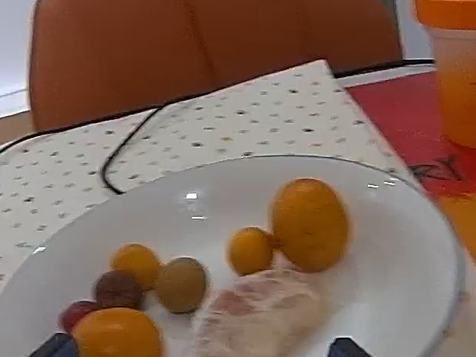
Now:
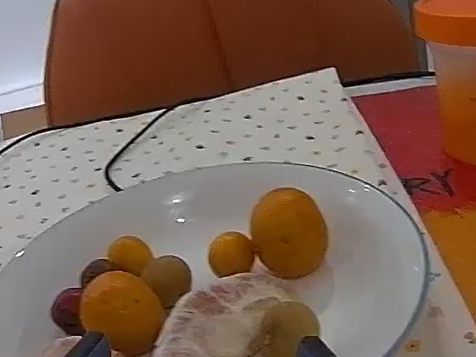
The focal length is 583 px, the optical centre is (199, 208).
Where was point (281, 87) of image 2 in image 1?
[272, 81]
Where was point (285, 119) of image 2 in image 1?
[279, 113]
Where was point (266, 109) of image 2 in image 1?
[259, 103]
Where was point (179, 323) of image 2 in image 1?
[207, 326]
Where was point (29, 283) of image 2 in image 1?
[41, 293]
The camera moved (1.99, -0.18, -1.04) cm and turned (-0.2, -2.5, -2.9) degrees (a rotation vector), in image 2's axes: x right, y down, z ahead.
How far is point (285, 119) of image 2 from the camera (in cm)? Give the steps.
Match in image 1: (279, 113)
Lens distortion: small
With the camera's turn undone = (279, 113) rotated by (0.2, 2.5, 2.9) degrees = (310, 115)
Disparity in x = 310 − 285 = 25 px
Pixels from centre = 310 − 199 = 111 px
Depth = (focal length × move right − pixels from centre × move ahead) ÷ disparity = (583 × 1.99 − 111 × (-1.04)) ÷ 25 = (1160.17 − (-115.44)) ÷ 25 = 1275.61 ÷ 25 = 51.0 cm
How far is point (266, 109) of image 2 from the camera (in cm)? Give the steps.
Match in image 1: (259, 103)
Lens distortion: small
With the camera's turn undone = (259, 103) rotated by (0.2, 2.5, 2.9) degrees = (290, 104)
Disparity in x = 290 − 266 = 24 px
Pixels from centre = 290 − 199 = 91 px
Depth = (focal length × move right − pixels from centre × move ahead) ÷ disparity = (583 × 1.99 − 91 × (-1.04)) ÷ 24 = (1160.17 − (-94.64)) ÷ 24 = 1254.81 ÷ 24 = 52.3 cm
